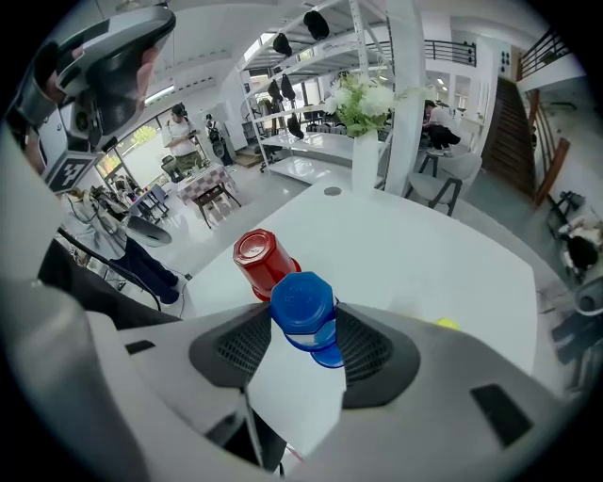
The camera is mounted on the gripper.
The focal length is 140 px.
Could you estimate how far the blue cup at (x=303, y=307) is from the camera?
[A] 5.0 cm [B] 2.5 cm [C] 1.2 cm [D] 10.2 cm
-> D
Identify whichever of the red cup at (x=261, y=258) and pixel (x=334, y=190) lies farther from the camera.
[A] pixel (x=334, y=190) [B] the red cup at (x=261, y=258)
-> A
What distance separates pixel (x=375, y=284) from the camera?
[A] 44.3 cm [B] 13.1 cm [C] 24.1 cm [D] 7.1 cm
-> C
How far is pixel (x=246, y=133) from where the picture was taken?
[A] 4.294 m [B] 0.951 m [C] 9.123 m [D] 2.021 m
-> A
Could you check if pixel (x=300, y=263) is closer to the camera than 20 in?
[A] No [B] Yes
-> B
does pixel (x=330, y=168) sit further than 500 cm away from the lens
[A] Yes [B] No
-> B
